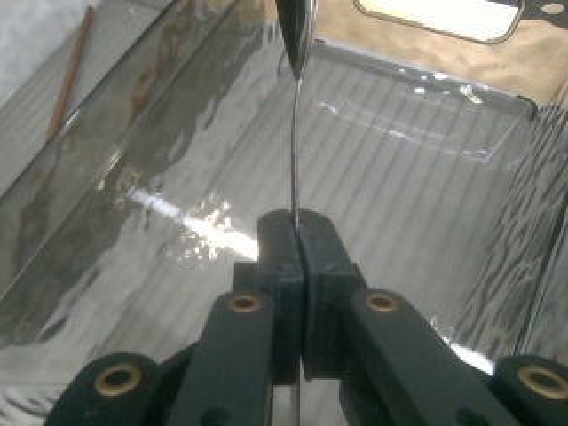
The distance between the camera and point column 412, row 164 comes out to 22.1 centimetres.
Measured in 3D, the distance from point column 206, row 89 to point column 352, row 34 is 11.3 centimetres.
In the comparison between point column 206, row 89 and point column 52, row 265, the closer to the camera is point column 52, row 265.
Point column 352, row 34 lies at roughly 24.9 centimetres from the camera.
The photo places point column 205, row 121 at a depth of 20.1 centimetres.
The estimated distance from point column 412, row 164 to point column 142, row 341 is 17.4 centimetres.
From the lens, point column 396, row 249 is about 20.2 centimetres away.
